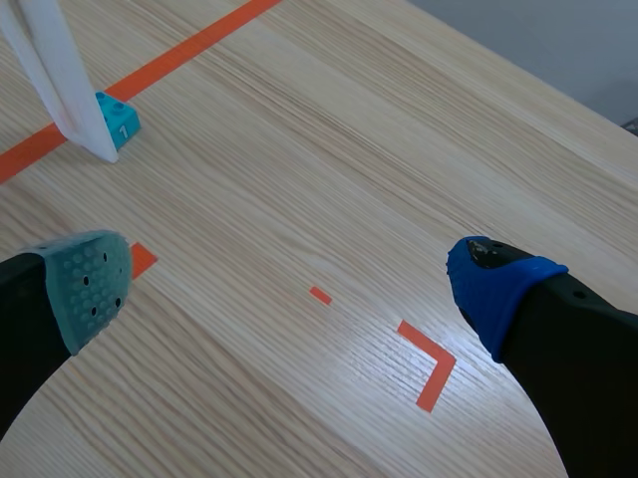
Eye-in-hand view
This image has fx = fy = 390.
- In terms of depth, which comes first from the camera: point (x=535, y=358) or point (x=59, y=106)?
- Looks like point (x=535, y=358).
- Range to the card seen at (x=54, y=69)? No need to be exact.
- 22 centimeters or so.
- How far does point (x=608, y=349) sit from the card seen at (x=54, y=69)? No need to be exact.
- Approximately 27 centimeters.
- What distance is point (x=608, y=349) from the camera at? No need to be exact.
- Its depth is about 7 centimeters.
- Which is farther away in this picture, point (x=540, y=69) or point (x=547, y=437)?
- point (x=540, y=69)
